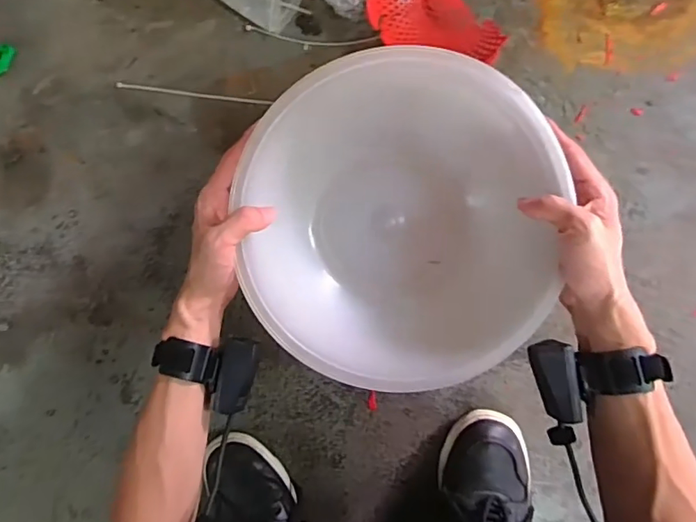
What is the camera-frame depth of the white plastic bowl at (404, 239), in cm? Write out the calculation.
Opposite edges: (229, 196), (576, 196)
Real span across the line of sight ≈ 33.9 cm
Span in pixels = 576 - 229 = 347 px
Focal length ≈ 520 px
Distance from the camera = focal length · real span / span in pixels = 520 · 33.9 / 347 = 50.8 cm
